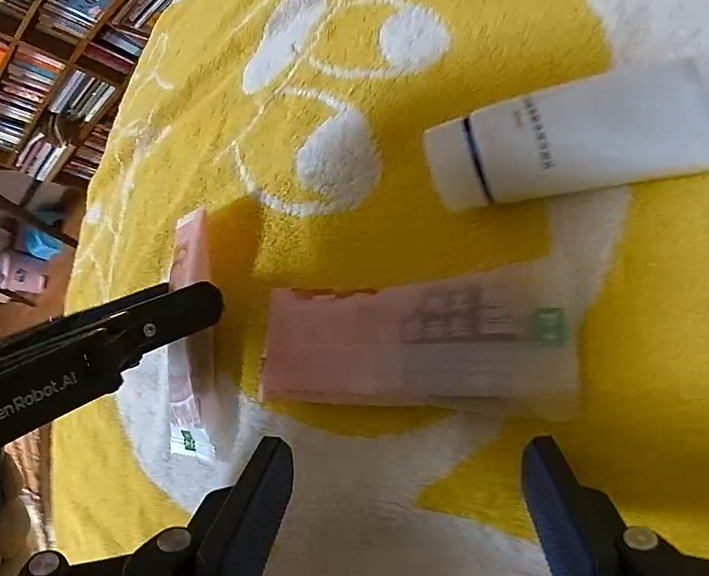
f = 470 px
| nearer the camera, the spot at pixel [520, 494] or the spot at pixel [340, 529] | The spot at pixel [520, 494] |
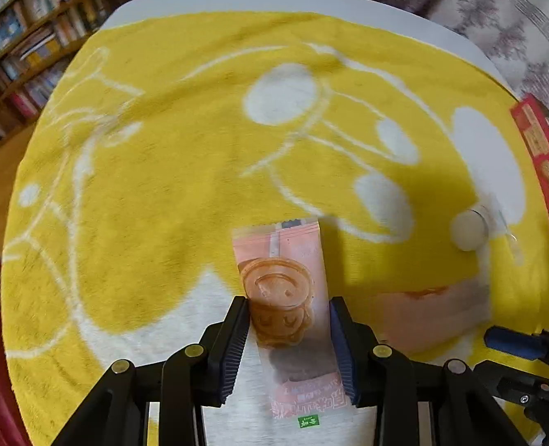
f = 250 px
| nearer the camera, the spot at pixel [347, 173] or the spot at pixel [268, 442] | The spot at pixel [268, 442] |
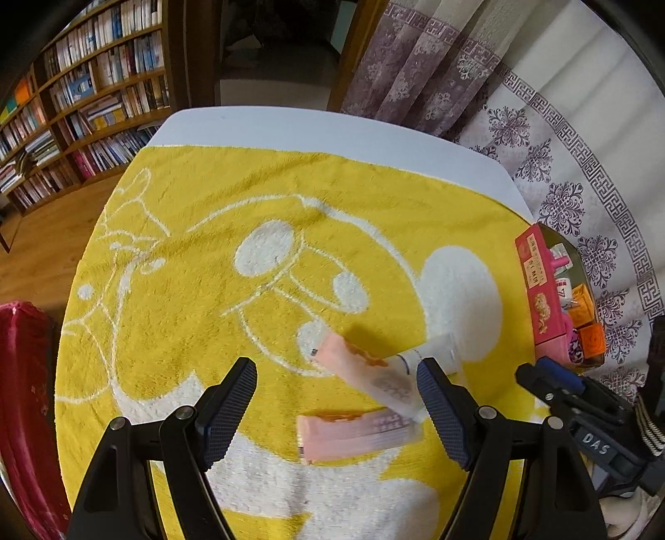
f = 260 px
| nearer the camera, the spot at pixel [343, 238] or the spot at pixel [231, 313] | The spot at pixel [231, 313] |
